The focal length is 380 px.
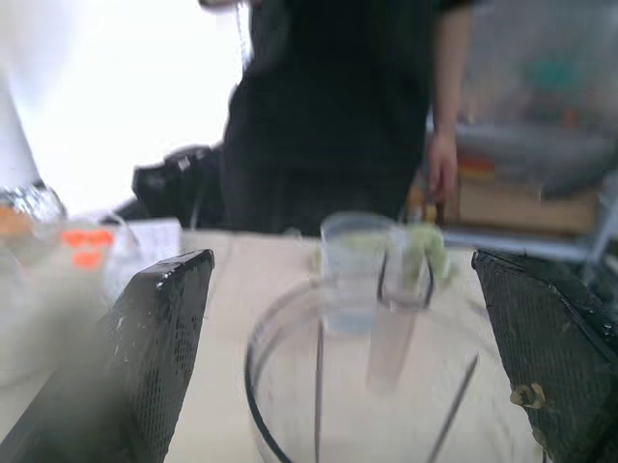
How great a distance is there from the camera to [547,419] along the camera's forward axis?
0.070 meters

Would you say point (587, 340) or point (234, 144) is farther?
point (234, 144)

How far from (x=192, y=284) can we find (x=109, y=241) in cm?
49.5

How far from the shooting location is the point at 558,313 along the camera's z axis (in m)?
0.067

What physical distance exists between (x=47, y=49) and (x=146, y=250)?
27.49 inches

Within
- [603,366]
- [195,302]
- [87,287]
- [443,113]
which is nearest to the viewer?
[603,366]

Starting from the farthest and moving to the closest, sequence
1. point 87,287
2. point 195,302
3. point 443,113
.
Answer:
point 443,113, point 87,287, point 195,302

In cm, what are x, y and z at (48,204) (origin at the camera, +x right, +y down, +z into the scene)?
(-36.9, -4.1, 54.2)

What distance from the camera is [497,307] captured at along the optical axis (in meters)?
0.088

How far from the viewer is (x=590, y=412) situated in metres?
0.060

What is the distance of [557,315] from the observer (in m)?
0.067

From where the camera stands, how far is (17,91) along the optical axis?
831 mm

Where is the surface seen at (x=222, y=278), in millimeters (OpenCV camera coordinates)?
(-104, 56, 475)

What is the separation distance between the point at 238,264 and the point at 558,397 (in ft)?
1.507

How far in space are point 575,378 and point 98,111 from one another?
1118 millimetres

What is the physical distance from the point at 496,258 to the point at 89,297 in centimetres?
44.9

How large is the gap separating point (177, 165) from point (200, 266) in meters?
1.065

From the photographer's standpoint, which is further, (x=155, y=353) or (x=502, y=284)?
(x=502, y=284)

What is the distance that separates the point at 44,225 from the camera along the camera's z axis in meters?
0.527

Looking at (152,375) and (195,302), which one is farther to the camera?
(195,302)

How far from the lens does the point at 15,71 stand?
827 mm

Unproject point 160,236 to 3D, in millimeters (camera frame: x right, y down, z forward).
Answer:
(-194, 4, 507)

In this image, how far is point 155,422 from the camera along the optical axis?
0.065 m
